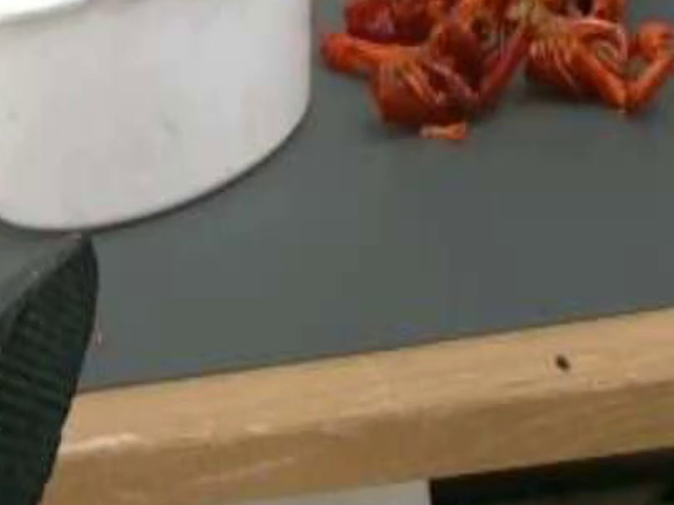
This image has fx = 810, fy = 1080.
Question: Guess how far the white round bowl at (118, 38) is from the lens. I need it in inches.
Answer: The depth is 13.5 inches.

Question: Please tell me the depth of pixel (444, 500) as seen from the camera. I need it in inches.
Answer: Roughly 48.5 inches.

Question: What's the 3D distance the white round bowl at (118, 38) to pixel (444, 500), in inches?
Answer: 38.9 inches or so.

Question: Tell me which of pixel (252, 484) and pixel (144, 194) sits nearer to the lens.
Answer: Pixel (252, 484), it seems.

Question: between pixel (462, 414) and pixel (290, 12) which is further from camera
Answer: That's pixel (290, 12).

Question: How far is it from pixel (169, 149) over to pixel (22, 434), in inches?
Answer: approx 11.1 inches

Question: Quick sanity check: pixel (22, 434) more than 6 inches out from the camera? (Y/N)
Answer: N

